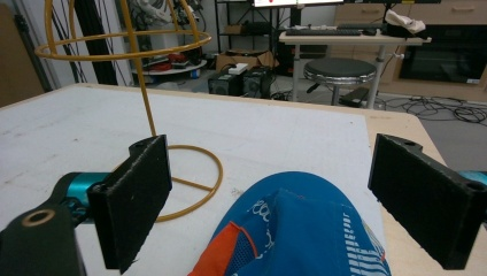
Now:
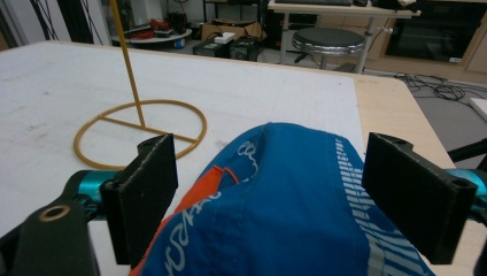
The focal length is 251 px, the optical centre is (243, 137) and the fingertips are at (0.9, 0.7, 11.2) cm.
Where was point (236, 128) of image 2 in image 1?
[250, 174]
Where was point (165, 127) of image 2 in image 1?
[184, 174]
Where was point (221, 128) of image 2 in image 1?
[236, 175]
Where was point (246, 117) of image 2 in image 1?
[260, 163]
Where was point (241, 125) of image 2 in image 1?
[256, 172]
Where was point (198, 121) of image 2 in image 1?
[214, 167]
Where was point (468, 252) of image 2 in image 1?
out of view
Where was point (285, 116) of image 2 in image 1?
[298, 161]
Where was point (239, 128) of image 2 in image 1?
[254, 174]
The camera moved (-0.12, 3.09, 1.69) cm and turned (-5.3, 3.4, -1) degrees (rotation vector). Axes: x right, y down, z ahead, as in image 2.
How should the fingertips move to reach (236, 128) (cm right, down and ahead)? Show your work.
In image 1: (250, 174)
Lens distortion: small
With the camera's turn undone = (250, 174) rotated by (5.3, -3.4, 1) degrees = (235, 151)
Parallax in y = 151 - 128 = 23 px
Pixels from centre = 151 - 137 = 14 px
Depth = (focal length * move down - pixels from centre * move ahead) / parallax = (251 * 3.09 - 14 * 1.69) / 23 = (775.59 - 23.66) / 23 = 751.93 / 23 = 32.7 cm
Right of the camera = (x - centre x) * depth / focal length = (236 - 243) * 32.7 / 251 = -0.9 cm
Down from the camera = (y - centre y) * depth / focal length = (128 - 137) * 32.7 / 251 = -1.2 cm
From the fingertips = (right, down, depth) - fingertips = (-0.9, -1.2, 32.7) - (0.9, 0.7, 11.2) = (-1.8, -1.9, 21.5) cm
If I closed now, would that point be between the fingertips? no
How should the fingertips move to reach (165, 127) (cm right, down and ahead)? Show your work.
In image 1: (184, 174)
Lens distortion: small
With the camera's turn undone = (184, 174) rotated by (5.3, -3.4, 1) degrees = (168, 150)
Parallax in y = 150 - 127 = 23 px
Pixels from centre = 150 - 137 = 13 px
Depth = (focal length * move down - pixels from centre * move ahead) / parallax = (251 * 3.09 - 13 * 1.69) / 23 = (775.59 - 21.97) / 23 = 753.62 / 23 = 32.8 cm
Right of the camera = (x - centre x) * depth / focal length = (165 - 243) * 32.8 / 251 = -10.2 cm
Down from the camera = (y - centre y) * depth / focal length = (127 - 137) * 32.8 / 251 = -1.3 cm
From the fingertips = (right, down, depth) - fingertips = (-10.2, -1.3, 32.8) - (0.9, 0.7, 11.2) = (-11.1, -2.0, 21.6) cm
If I closed now, would that point be between the fingertips? no
